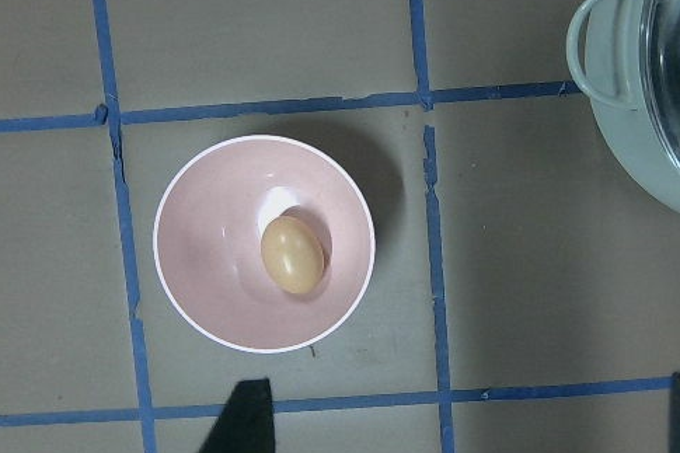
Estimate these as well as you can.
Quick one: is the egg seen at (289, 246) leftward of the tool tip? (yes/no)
Yes
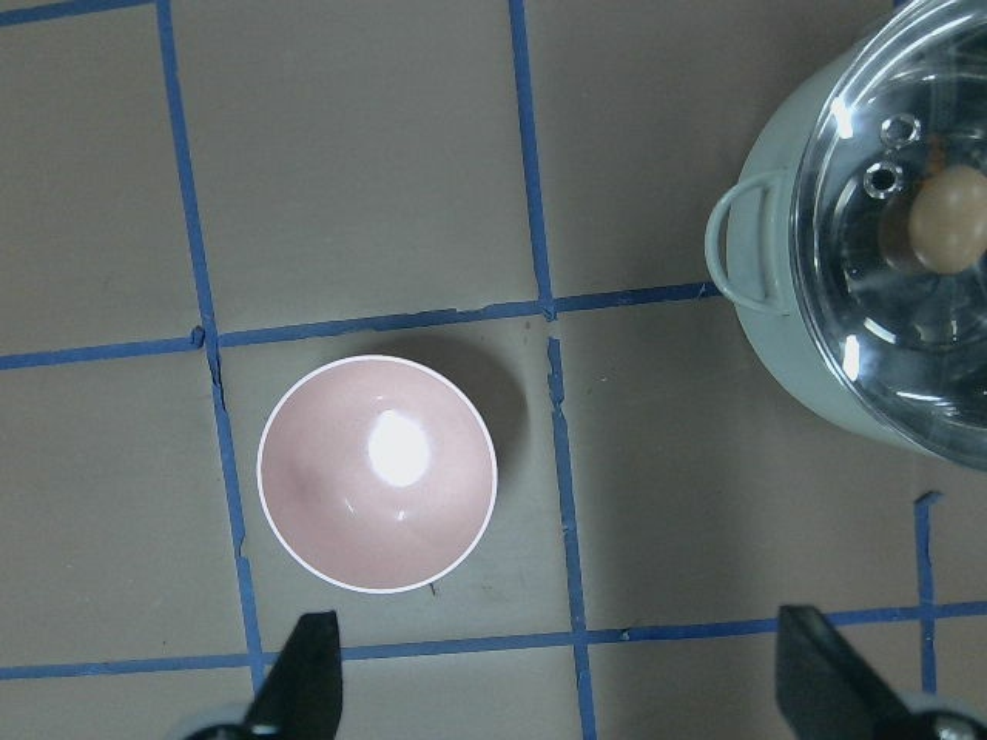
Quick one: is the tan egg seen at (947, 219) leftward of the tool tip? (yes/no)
No
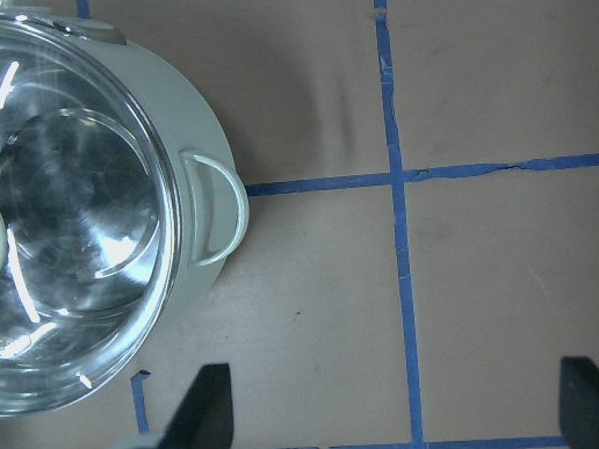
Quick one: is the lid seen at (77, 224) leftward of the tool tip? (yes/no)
Yes
